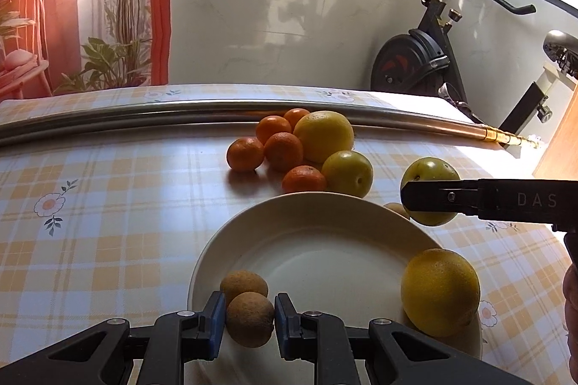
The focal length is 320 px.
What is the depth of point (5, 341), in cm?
15.4
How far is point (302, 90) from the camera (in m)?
0.48
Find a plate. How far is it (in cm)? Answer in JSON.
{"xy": [339, 254], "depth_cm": 23.2}
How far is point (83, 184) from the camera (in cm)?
26.5
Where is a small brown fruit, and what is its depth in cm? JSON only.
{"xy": [250, 315], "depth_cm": 13.6}
